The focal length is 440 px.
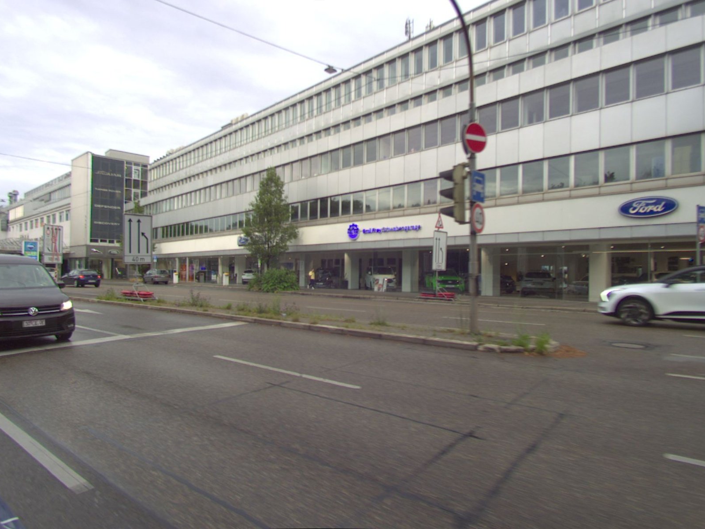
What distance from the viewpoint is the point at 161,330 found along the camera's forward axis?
33.4ft

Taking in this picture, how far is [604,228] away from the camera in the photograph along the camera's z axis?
821 inches

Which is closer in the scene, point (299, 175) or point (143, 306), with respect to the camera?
point (143, 306)

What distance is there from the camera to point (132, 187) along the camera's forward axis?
6940 cm

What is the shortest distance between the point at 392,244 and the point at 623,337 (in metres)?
20.2

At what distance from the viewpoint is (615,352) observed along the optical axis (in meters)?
7.68

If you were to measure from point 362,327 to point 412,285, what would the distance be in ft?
78.3

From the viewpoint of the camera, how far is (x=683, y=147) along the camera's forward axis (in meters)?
19.1

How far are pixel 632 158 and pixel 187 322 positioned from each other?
22547 millimetres

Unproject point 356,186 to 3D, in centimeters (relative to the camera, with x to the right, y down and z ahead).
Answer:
(24, -548, 3186)

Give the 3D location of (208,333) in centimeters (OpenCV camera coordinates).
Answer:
(-323, 150, 962)

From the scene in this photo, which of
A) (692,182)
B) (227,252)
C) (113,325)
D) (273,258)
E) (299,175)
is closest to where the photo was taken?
(113,325)

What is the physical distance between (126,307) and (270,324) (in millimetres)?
7968

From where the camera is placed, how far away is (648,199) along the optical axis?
19.6 metres

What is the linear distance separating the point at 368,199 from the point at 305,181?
582 cm

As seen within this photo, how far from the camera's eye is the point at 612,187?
2065 cm

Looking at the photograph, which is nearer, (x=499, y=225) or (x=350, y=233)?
(x=499, y=225)

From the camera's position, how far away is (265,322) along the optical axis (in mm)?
11248

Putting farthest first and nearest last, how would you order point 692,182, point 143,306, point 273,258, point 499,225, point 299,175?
point 299,175
point 273,258
point 499,225
point 692,182
point 143,306

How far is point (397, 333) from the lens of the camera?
888 centimetres

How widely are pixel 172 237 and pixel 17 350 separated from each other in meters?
50.9

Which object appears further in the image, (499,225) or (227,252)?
(227,252)

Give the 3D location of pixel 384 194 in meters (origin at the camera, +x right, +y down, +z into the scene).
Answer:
(2.27, -5.03, 32.46)
